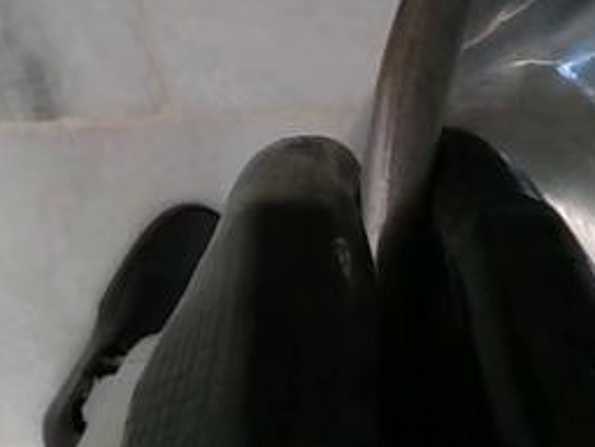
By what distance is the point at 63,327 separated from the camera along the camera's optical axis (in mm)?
652

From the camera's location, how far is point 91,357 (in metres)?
0.643

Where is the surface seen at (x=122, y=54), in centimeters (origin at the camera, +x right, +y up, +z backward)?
(-12.1, 11.6, -64.6)

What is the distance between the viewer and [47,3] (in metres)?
0.632

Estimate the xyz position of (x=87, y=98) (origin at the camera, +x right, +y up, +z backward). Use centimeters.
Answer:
(-14.4, 8.5, -64.3)

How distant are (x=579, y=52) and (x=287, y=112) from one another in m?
0.515

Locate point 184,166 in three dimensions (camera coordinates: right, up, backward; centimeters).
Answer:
(-7.8, 4.0, -66.1)

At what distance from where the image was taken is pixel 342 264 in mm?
67

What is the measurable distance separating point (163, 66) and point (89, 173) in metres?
0.090

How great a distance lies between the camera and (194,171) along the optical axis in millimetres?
663

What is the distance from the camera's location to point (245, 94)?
2.187ft

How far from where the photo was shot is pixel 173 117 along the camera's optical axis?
2.155 ft

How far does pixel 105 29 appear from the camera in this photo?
0.642m

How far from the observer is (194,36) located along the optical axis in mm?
656

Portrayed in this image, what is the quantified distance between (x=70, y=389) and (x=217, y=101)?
0.217 meters

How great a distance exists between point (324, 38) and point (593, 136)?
0.516 m
